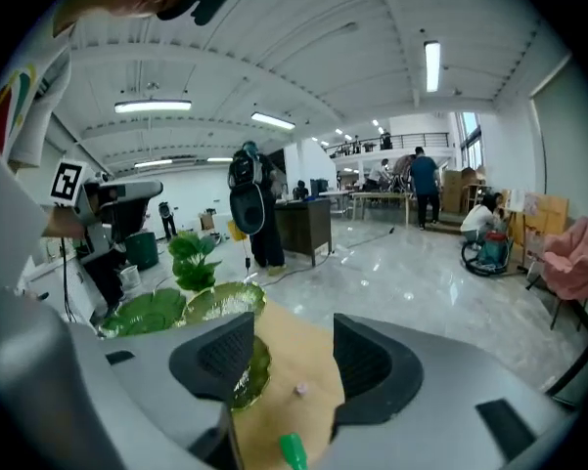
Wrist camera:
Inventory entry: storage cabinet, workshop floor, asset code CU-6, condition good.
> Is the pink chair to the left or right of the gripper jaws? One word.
Right
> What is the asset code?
The asset code is CU-6.
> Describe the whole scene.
A wide-angle view shows two dark gripper jaws over a tan tabletop with green leaf-like dishes, a leafy plant and a few small items. Behind it is a large white workshop with a shiny floor, desks, cardboard boxes and several people. Long ceiling lights run overhead, and a railed upper level is visible at the back.
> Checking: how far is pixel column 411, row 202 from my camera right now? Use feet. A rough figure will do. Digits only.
10
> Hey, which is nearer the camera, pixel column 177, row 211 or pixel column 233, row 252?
pixel column 233, row 252
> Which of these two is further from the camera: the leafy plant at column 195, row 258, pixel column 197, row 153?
pixel column 197, row 153
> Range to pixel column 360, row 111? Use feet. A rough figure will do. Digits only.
10
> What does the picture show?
A robotic gripper reaches over a table with green dishes in a bright, open workshop where several people are around.
